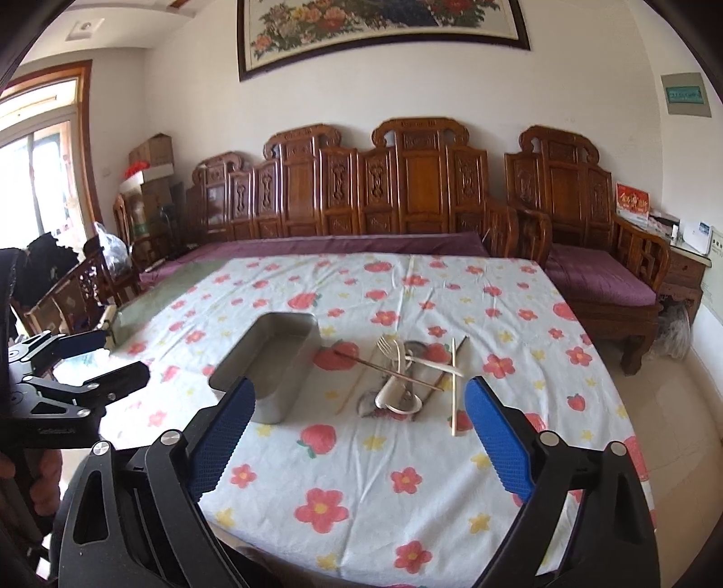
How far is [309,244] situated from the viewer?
4.647 feet

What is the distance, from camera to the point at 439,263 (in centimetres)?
77.6

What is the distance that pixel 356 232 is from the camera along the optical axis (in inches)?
59.47

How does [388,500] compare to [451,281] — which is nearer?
[388,500]

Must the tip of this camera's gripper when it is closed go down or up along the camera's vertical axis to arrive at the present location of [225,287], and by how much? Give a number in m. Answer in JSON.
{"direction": "up", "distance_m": 0.091}

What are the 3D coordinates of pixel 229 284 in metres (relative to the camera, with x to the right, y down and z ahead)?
(-0.400, -0.063, 0.791)

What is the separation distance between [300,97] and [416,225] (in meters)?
1.06

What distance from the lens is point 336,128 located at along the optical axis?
4.484 ft

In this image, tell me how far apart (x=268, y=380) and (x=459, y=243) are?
1.08 metres

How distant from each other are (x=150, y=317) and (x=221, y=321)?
0.31 m

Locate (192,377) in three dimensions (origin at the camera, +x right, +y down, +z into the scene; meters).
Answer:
(-0.309, 0.134, 0.437)

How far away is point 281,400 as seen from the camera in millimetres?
345

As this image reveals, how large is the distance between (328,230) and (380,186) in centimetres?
38.9

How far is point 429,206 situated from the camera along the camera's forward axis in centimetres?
135.8

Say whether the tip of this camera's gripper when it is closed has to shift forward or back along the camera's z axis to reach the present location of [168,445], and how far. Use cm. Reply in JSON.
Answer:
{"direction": "back", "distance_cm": 6.7}

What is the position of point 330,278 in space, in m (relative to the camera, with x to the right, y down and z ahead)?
(-0.079, -0.071, 0.748)

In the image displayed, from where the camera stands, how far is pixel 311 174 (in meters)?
1.48

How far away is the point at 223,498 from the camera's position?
0.802 feet

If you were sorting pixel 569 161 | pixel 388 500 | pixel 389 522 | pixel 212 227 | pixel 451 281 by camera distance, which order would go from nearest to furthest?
pixel 389 522
pixel 388 500
pixel 451 281
pixel 569 161
pixel 212 227

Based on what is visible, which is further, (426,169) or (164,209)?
(164,209)

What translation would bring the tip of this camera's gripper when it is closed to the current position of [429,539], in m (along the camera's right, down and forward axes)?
(0.068, 0.197, 0.069)

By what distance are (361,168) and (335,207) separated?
265 millimetres

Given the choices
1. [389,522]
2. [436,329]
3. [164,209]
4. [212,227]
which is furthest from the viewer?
[212,227]

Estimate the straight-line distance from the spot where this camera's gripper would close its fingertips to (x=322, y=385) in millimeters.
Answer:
302

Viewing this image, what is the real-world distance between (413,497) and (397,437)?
0.09 metres

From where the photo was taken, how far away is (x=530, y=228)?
2.931 feet

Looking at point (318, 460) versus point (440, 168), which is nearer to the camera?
point (318, 460)
